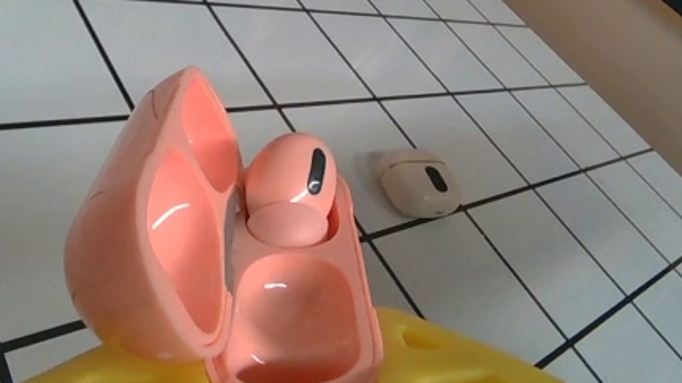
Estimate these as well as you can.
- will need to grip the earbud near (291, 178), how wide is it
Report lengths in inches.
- The earbud near (291, 178) has a width of 0.6 inches.
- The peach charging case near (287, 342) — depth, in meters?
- The peach charging case near (287, 342) lies at roughly 0.077 meters from the camera.
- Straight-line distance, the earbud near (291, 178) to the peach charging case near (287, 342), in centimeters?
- The distance of the earbud near (291, 178) from the peach charging case near (287, 342) is about 2.7 centimeters.
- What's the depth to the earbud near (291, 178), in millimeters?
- The earbud near (291, 178) is at a depth of 97 millimeters.
